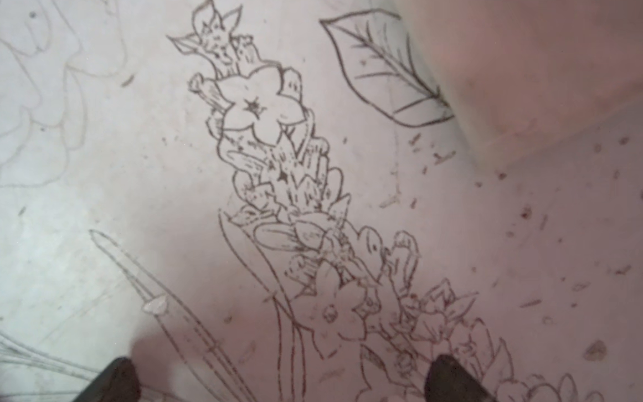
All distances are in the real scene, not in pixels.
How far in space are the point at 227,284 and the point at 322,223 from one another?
29 mm

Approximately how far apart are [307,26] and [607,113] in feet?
0.241

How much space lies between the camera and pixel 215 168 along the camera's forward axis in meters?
0.092

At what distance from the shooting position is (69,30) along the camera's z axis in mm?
81

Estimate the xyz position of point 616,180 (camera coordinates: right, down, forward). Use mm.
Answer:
(78, -6, 110)

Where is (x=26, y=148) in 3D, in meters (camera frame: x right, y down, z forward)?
(-0.073, -0.012, 0.084)

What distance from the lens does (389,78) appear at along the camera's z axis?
0.314 ft

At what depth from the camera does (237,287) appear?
0.321 feet

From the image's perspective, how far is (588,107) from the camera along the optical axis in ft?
0.312

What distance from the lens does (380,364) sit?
4.24 inches

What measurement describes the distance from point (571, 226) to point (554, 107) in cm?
3.3

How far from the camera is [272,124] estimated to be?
0.304 ft

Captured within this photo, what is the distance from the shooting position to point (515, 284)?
11.0 centimetres

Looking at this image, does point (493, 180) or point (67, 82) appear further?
point (493, 180)

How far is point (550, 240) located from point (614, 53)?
0.046 meters

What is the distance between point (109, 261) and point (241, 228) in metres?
0.034

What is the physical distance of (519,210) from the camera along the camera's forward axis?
4.22 inches

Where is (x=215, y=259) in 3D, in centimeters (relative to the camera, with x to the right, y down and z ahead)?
(-2.8, 1.4, 9.6)

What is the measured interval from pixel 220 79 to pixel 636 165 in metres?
0.113
